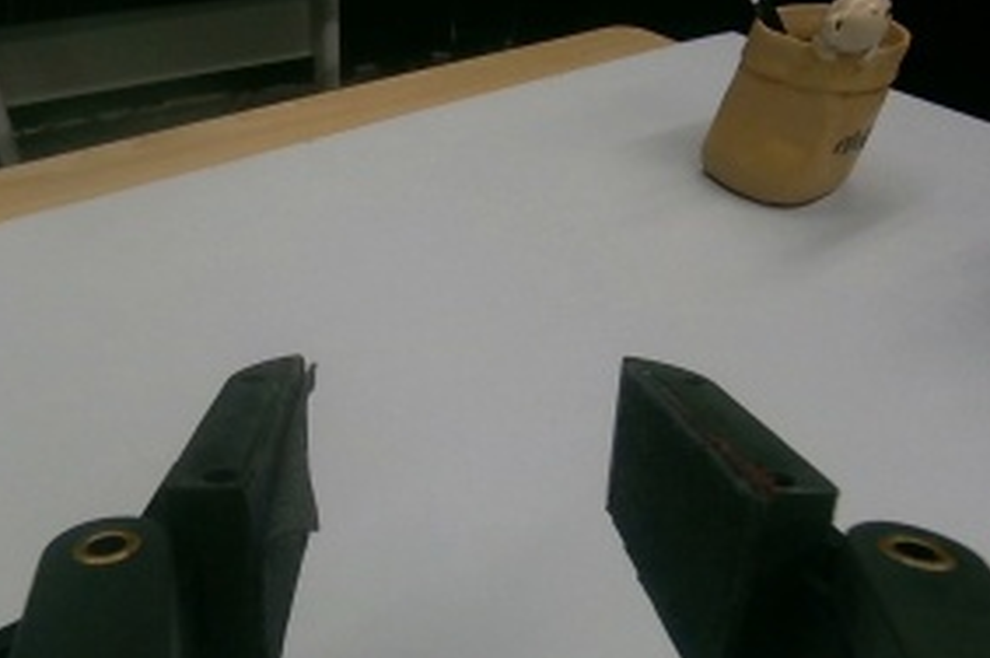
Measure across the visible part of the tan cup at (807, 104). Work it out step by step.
Physical span ≈ 7.1 cm
Edge pixels: (736, 74), (868, 130)
Apparent span = √((868 − 736)² + (130 − 74)²) = 143 px
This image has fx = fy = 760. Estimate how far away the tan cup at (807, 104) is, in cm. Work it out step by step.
Depth = focal length × physical span / apparent span = 760 × 7.1 / 143 = 37.7 cm
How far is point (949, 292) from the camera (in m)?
0.34
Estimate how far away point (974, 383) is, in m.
0.30
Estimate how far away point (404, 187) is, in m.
0.40
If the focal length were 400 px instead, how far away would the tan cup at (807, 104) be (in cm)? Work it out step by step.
Depth = focal length × physical span / apparent span = 400 × 7.1 / 143 = 19.9 cm
